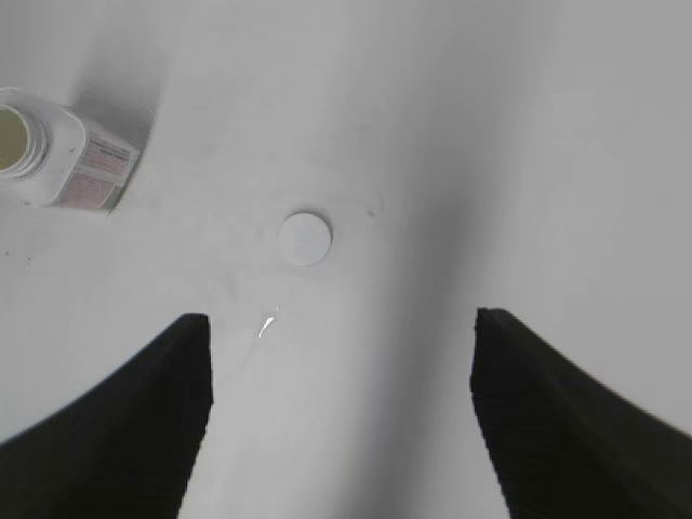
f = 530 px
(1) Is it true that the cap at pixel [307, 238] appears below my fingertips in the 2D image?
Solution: No.
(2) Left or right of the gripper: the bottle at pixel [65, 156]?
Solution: Left.
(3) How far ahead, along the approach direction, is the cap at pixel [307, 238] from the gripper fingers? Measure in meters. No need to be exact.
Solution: 0.26 meters.
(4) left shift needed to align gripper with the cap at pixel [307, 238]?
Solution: Yes.
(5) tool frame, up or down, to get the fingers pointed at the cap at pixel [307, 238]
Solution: Down.
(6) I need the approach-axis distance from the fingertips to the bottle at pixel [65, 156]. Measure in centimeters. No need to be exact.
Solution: 19 centimeters.
